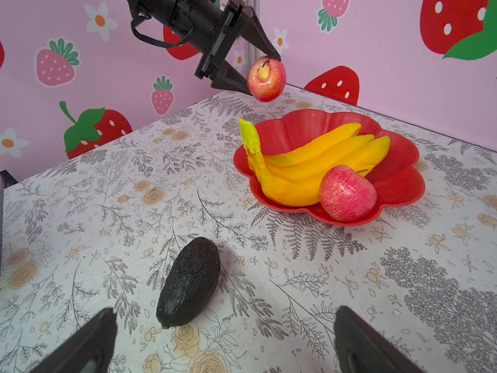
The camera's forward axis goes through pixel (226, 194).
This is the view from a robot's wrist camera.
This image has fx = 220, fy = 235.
Provide the 3D position vector of the small red-pink apple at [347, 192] in the camera's frame, axes x right, y down, z forward, in inches. Answer: (5.3, 0.0, 9.6)
